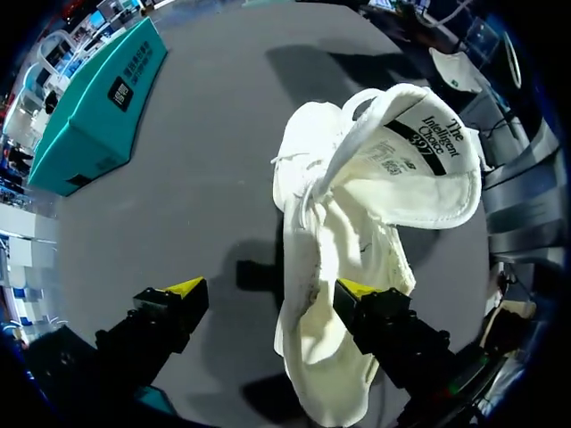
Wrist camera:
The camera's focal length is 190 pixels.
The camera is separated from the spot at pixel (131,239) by 0.210 m.
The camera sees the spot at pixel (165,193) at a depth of 0.219 m.
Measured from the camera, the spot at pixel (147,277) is 0.199 m away.
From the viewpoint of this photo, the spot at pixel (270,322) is 0.184 m away.
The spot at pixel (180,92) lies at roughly 0.256 m from the camera.
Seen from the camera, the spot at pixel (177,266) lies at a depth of 0.201 m.
